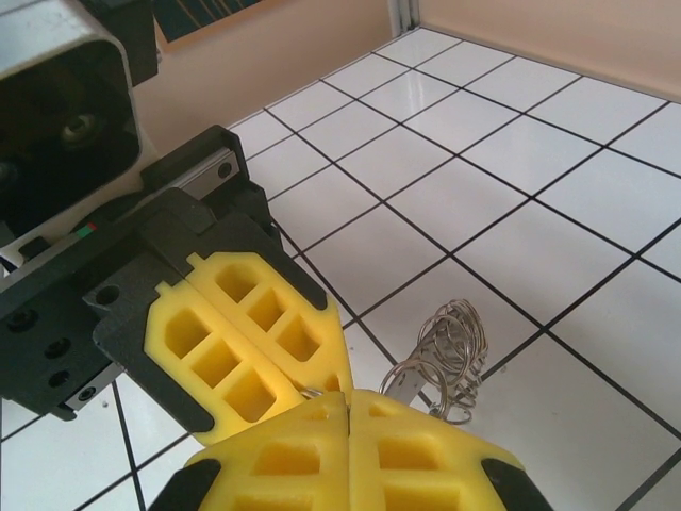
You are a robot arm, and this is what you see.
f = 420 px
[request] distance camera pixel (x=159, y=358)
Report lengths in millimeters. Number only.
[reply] 104
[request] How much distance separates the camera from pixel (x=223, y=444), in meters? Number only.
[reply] 0.069
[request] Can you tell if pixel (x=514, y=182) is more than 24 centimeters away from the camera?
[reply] Yes.
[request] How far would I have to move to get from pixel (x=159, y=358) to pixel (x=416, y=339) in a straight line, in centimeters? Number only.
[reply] 24.4
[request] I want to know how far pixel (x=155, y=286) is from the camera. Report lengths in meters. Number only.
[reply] 0.113
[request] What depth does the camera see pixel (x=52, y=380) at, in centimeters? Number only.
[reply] 12.5
